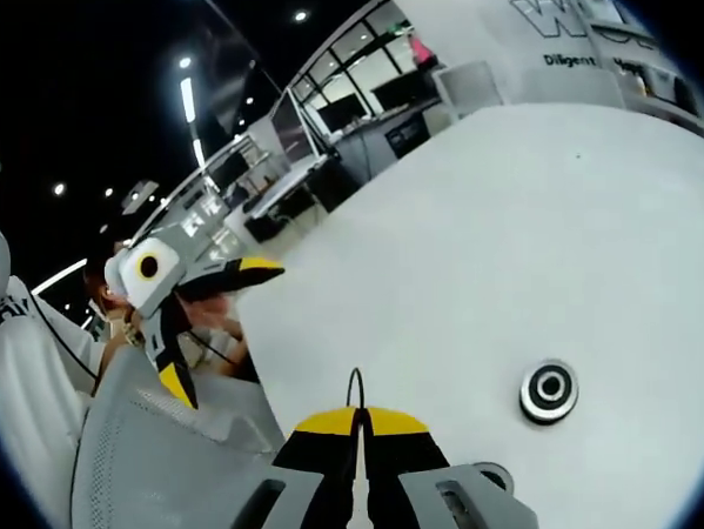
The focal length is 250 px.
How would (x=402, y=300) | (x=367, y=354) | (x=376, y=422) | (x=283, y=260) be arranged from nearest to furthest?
1. (x=376, y=422)
2. (x=367, y=354)
3. (x=402, y=300)
4. (x=283, y=260)

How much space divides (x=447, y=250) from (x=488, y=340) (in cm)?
13.2

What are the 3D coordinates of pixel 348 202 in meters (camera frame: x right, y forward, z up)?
(-0.009, 0.595, 0.151)

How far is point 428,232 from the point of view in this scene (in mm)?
328

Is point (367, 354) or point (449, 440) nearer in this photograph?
point (449, 440)

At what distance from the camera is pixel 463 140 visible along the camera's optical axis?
56.0 centimetres

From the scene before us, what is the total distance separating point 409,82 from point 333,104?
1172 millimetres

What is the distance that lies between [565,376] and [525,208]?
230 mm

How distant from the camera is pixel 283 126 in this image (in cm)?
71.4

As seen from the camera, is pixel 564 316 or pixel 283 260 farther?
pixel 283 260

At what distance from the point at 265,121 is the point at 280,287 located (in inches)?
215.09

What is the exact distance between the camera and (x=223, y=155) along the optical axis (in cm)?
457.2

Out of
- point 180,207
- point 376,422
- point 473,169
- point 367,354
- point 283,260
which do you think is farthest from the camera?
point 180,207

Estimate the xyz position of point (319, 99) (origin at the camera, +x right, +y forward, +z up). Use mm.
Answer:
(-669, 4081, 3269)

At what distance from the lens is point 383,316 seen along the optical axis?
0.26 m

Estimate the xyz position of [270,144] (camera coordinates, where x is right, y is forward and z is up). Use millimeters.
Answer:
(-1749, 4717, 2623)

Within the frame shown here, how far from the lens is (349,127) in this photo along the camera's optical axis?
2507mm

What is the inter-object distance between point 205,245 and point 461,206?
5.81 meters

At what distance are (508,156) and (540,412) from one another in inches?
17.80

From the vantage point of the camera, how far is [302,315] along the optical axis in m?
0.34

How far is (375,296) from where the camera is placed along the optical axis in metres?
0.29

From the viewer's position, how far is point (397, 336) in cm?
22.6

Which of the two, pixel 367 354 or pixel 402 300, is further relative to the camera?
pixel 402 300
